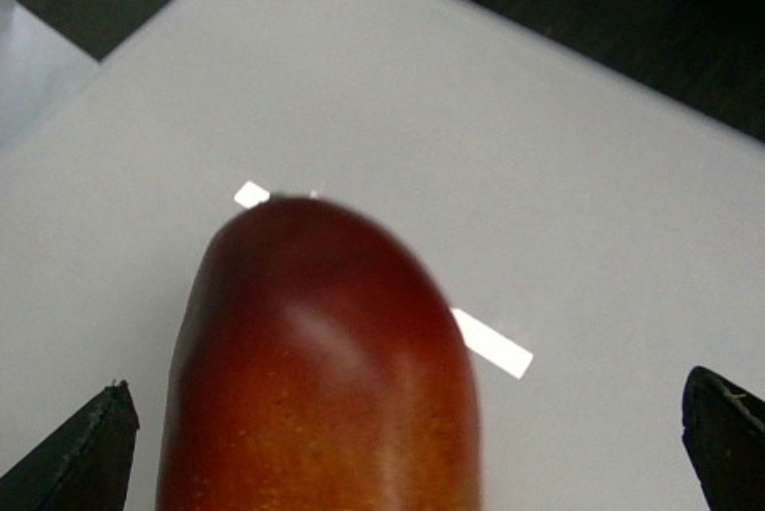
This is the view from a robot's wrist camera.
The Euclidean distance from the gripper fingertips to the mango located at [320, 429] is 0.018 m.
